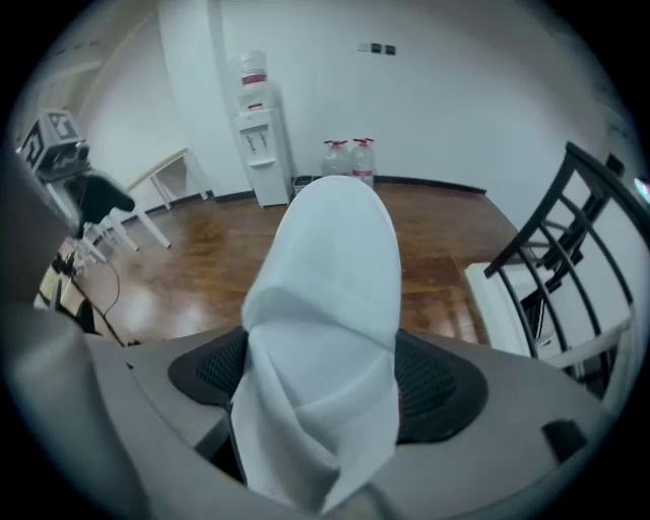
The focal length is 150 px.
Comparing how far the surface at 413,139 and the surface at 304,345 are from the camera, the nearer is the surface at 304,345.
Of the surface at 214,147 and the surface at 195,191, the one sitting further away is the surface at 195,191.
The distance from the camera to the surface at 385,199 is 1.5 m.
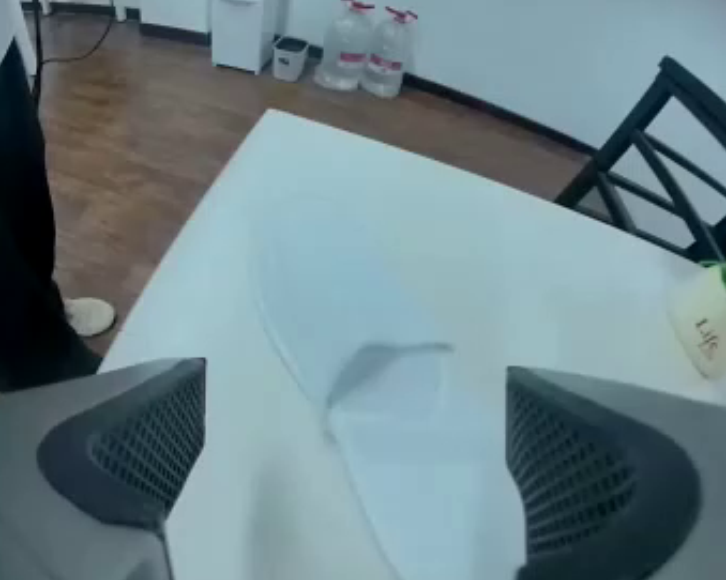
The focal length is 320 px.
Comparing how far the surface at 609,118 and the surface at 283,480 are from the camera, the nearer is the surface at 283,480.
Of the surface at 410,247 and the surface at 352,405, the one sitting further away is the surface at 410,247.
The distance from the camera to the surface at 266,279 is 0.2 m.
